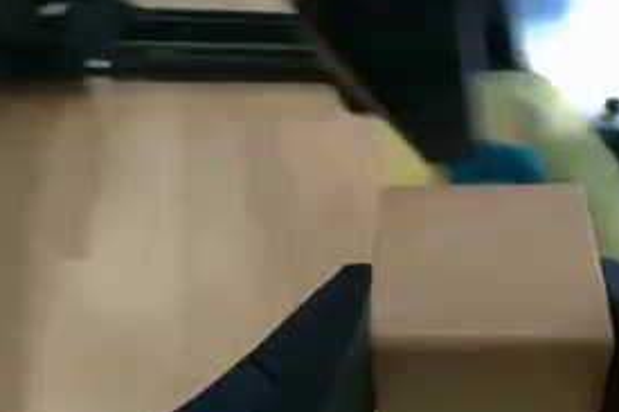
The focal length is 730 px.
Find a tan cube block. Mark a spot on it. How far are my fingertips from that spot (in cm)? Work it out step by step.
Where the fingertips would meet: at (473, 292), depth ≈ 10.9 cm
Tan cube block: at (491, 336), depth ≈ 8.7 cm
Ahead = object depth - fingertip depth = 8.7 - 10.9 = -2.2 cm
Right of the fingertips ≈ 0.0 cm
Down from the fingertips ≈ 0.2 cm
Distance = √(ahead² + right² + down²) = √((-2.2)² + 0.0² + 0.2²) = 2.2 cm
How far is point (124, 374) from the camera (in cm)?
35.6
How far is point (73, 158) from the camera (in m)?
0.464
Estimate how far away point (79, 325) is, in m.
0.373
